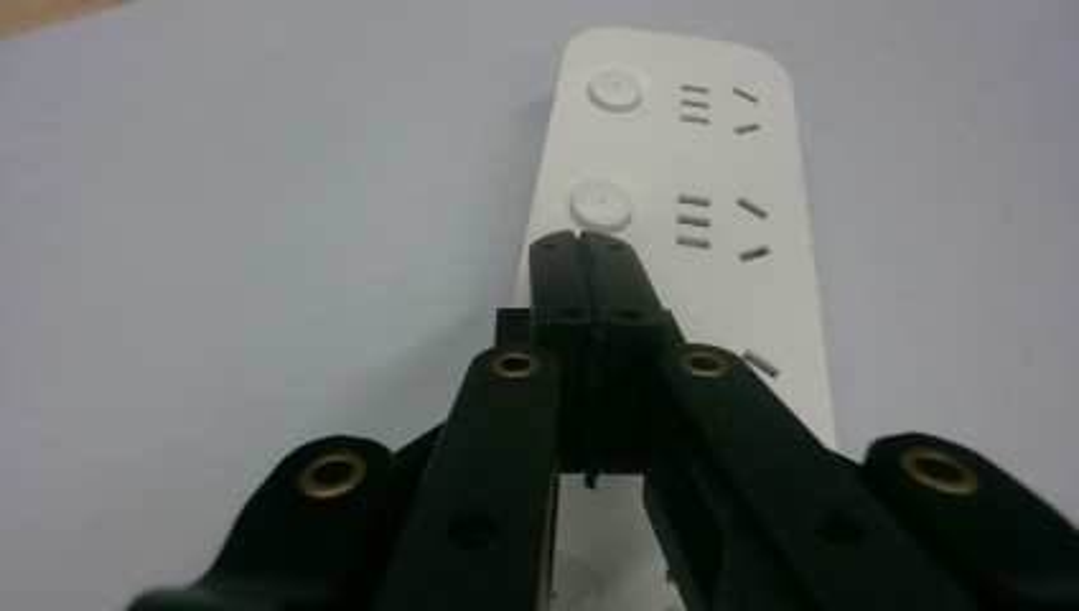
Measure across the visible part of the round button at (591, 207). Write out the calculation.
Real size ~ 1.4 cm
Edges: (571, 207), (629, 207)
Apparent size = 629 - 571 = 58 px
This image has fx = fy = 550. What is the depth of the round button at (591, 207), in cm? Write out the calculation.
Depth = focal length * real size / apparent size = 550 * 1.4 / 58 = 13.3 cm
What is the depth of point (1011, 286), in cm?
16.7
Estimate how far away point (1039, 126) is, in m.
0.204
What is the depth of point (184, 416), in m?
0.137
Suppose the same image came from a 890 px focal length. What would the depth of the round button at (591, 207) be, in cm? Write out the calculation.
Depth = focal length * real size / apparent size = 890 * 1.4 / 58 = 21.5 cm
